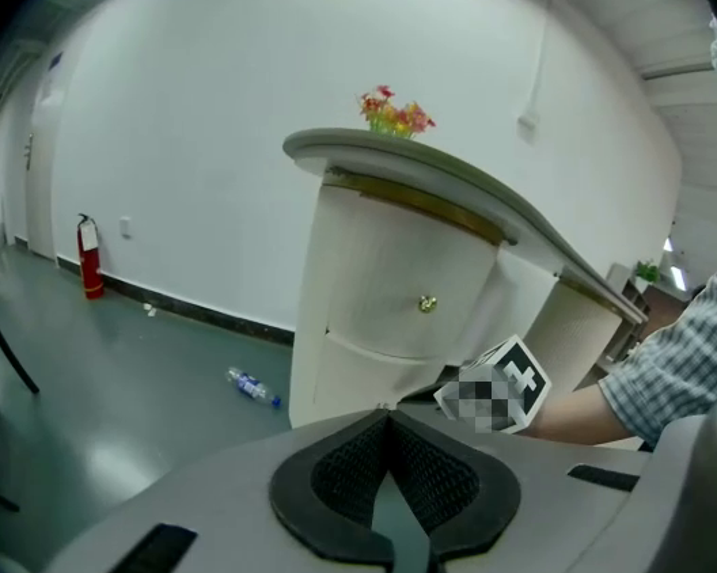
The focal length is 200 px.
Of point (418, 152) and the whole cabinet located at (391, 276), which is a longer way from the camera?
The whole cabinet located at (391, 276)
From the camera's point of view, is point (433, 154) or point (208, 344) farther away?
Point (208, 344)
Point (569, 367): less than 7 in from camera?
No
